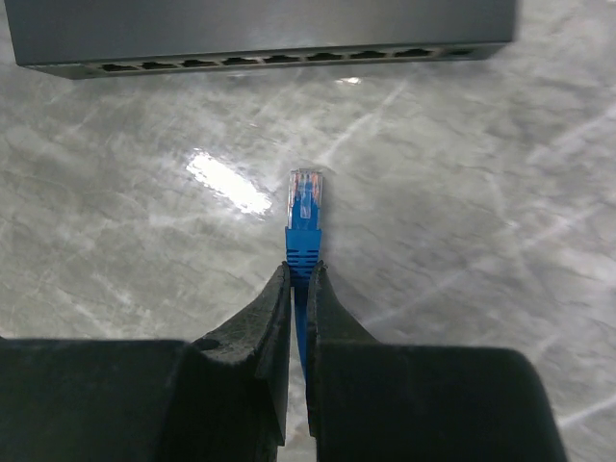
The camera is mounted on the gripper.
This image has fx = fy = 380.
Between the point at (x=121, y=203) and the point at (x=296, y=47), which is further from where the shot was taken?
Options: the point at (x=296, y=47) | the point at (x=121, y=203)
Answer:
the point at (x=121, y=203)
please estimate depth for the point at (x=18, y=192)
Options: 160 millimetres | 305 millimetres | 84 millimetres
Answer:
160 millimetres
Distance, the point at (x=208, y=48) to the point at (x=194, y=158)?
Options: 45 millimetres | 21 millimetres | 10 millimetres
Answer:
45 millimetres
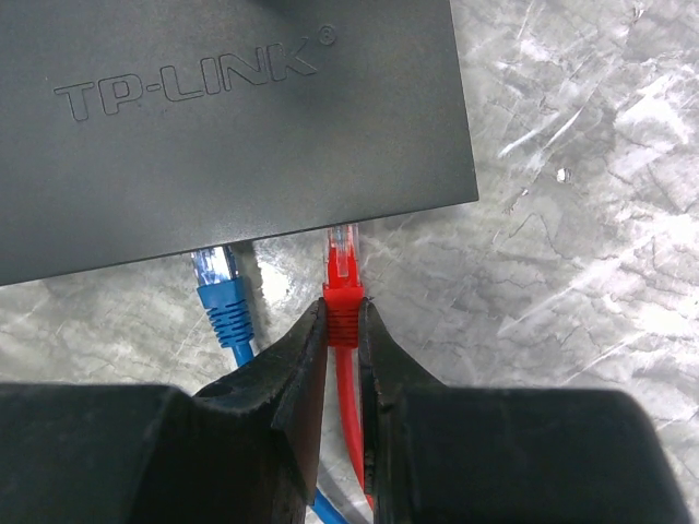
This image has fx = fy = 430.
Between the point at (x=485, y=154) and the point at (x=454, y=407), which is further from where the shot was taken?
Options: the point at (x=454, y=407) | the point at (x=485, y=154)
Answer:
the point at (x=485, y=154)
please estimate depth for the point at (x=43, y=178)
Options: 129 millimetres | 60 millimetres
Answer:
129 millimetres
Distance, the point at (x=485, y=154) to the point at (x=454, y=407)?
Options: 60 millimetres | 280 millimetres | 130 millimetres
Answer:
130 millimetres
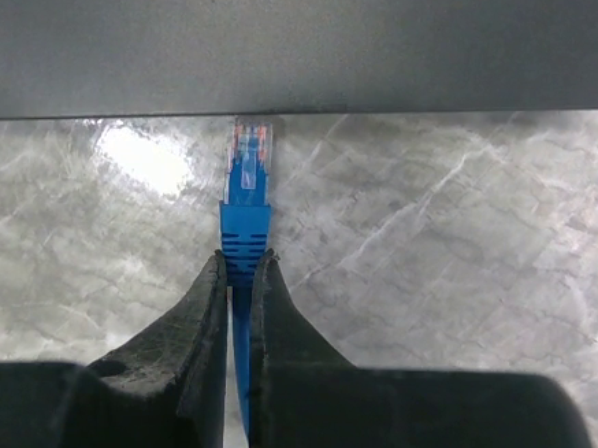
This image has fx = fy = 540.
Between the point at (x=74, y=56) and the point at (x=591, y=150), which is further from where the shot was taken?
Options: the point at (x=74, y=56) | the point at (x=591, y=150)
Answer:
the point at (x=591, y=150)
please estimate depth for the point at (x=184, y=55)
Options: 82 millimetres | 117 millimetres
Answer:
117 millimetres
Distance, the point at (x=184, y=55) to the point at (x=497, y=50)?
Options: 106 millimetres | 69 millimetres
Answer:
69 millimetres
